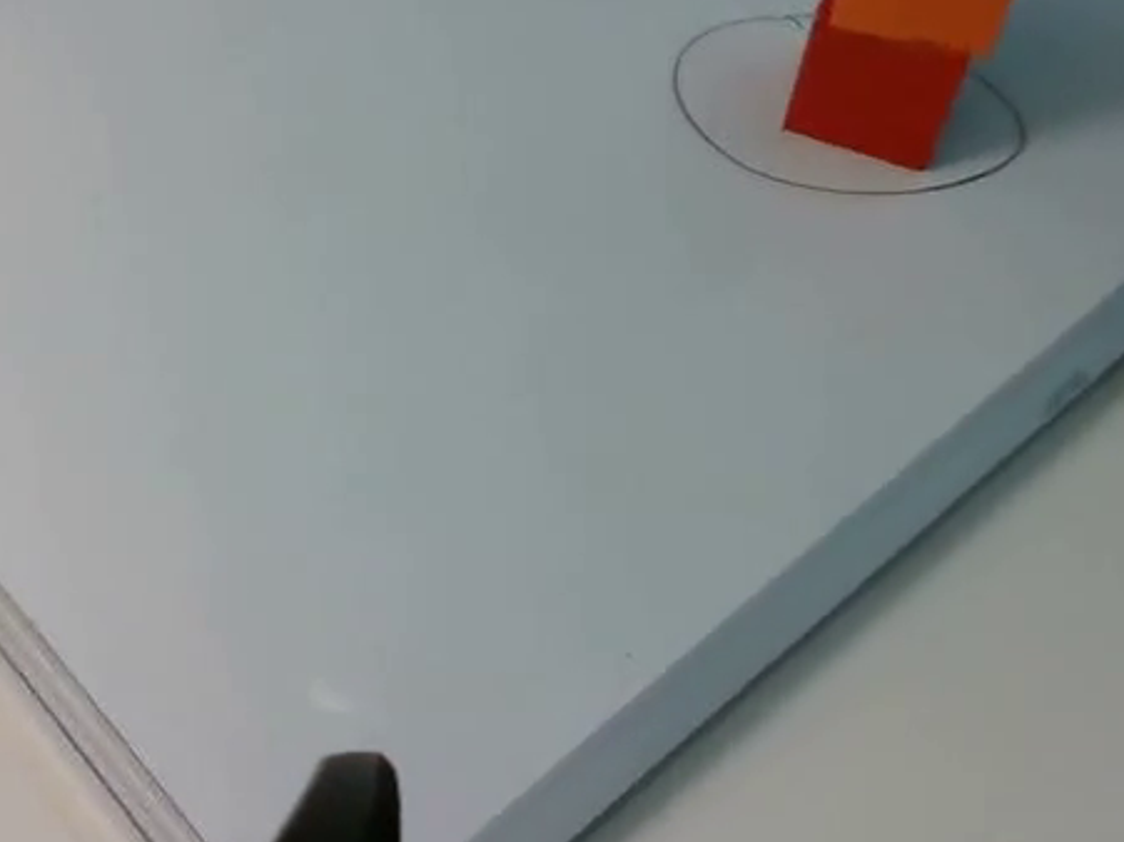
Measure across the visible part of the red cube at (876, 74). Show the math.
Actual size: about 5.0 cm
Opposite edges: (806, 47), (952, 104)
Size in pixels = sqrt((952 - 806)^2 + (104 - 47)^2) = 157 px
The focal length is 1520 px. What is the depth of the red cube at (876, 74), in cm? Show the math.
Depth = focal length * actual size / size in pixels = 1520 * 5.0 / 157 = 48.4 cm
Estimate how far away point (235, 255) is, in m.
0.49
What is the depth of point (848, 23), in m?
0.48
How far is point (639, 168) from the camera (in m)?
0.51
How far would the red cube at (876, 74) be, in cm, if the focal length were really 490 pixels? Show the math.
Depth = focal length * actual size / size in pixels = 490 * 5.0 / 157 = 15.6 cm
